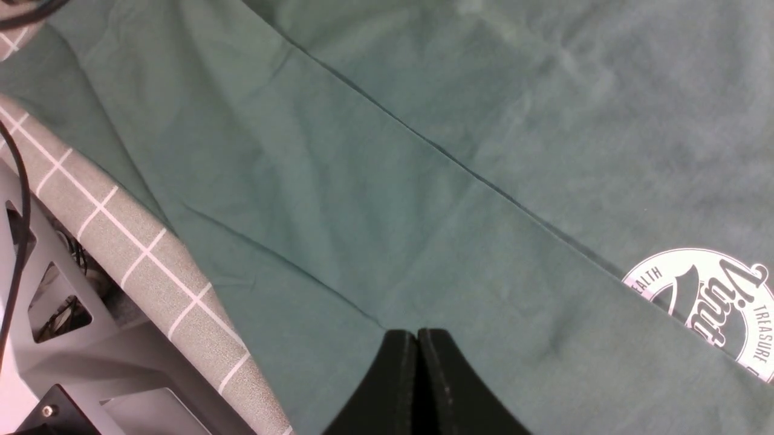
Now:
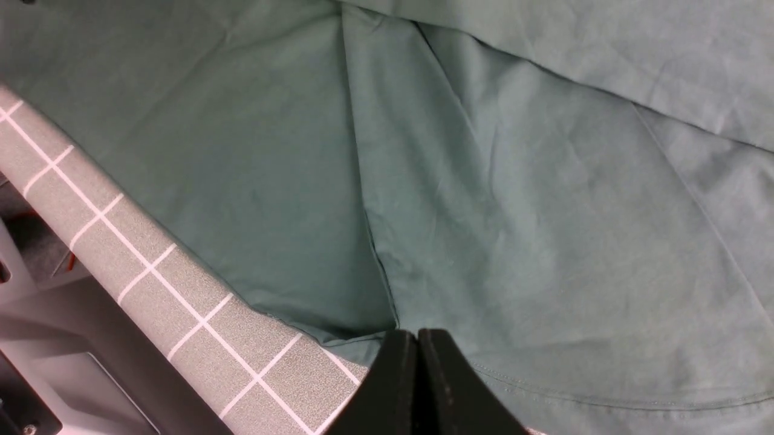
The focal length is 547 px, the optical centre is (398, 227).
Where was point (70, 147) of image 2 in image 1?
[115, 188]
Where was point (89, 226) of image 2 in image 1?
[137, 263]
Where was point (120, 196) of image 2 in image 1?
[163, 230]
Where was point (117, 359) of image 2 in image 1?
[196, 392]
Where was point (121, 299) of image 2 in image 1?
[171, 334]
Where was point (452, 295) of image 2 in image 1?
[507, 303]
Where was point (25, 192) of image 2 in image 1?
[79, 236]
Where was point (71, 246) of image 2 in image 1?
[122, 285]
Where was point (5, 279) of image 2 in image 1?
[87, 321]
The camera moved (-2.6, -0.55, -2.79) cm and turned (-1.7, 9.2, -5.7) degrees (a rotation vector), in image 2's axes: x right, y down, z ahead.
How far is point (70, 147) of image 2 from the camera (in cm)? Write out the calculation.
Same point in image 1: (115, 188)
Lens distortion: small
Corrected for the turn = (115, 188) rotated by (1.7, -9.2, 5.7) degrees = (-2, 131)
Disparity in x = -2 - 70 = -72 px
Pixels from centre = -2 - 398 = -400 px
Depth = (focal length * move right - pixels from centre * move ahead) / disparity = (547 * (-2.6) - (-400) * (-2.79)) / (-72) = (-1422.2 - 1116) / (-72) = -2538.2 / (-72) = 35.3 cm
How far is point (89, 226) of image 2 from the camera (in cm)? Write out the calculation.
Same point in image 1: (137, 263)
Lens distortion: small
Corrected for the turn = (137, 263) rotated by (1.7, -9.2, 5.7) degrees = (18, 216)
Disparity in x = 18 - 89 = -71 px
Pixels from centre = 18 - 398 = -380 px
Depth = (focal length * move right - pixels from centre * move ahead) / disparity = (547 * (-2.6) - (-380) * (-2.79)) / (-71) = (-1422.2 - 1060.2) / (-71) = -2482.4 / (-71) = 35.0 cm
